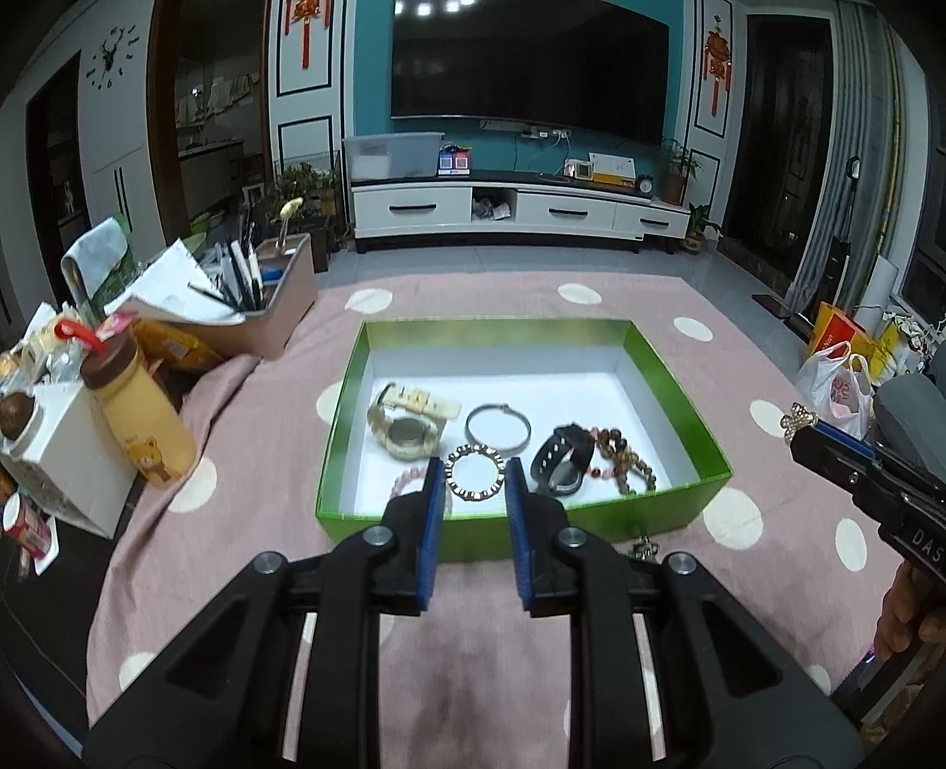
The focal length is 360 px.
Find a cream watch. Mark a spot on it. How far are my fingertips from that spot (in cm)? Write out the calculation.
Where the fingertips would meet: at (472, 470), depth ≈ 13.1 cm
Cream watch: at (408, 436), depth ≈ 29.6 cm
Ahead = object depth − fingertip depth = 29.6 − 13.1 = 16.5 cm
Right of the fingertips ≈ -5.3 cm
Down from the fingertips ≈ 1.6 cm
Distance = √(ahead² + right² + down²) = √(16.5² + (-5.3)² + 1.6²) = 17.4 cm
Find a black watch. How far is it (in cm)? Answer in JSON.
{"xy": [553, 458], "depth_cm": 23.7}
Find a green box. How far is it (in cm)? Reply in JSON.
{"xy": [471, 538], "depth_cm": 20.1}
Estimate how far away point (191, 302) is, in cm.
28.8
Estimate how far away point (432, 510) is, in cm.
9.2
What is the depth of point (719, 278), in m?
1.919
